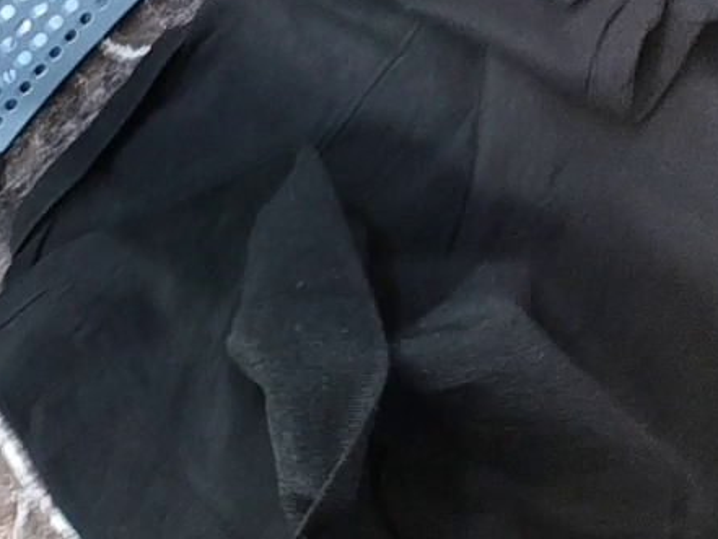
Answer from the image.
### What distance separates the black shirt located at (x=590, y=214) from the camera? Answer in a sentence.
The camera is separated from the black shirt located at (x=590, y=214) by 189 millimeters.

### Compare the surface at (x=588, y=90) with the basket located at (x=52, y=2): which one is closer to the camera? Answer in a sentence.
Checking the surface at (x=588, y=90) against the basket located at (x=52, y=2), the one with less depth is the surface at (x=588, y=90).

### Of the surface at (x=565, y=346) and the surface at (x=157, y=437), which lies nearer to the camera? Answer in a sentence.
Of the two, the surface at (x=565, y=346) and the surface at (x=157, y=437), the one nearest the camera is the surface at (x=565, y=346).

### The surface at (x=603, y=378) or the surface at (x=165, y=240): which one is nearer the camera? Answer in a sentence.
The nearer to the camera, of the surface at (x=603, y=378) and the surface at (x=165, y=240), is the surface at (x=603, y=378).

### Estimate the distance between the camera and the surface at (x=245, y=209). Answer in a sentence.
The surface at (x=245, y=209) is at a depth of 232 millimeters.

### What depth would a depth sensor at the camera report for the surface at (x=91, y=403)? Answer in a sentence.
From the viewpoint of this photo, the surface at (x=91, y=403) is 221 millimeters away.

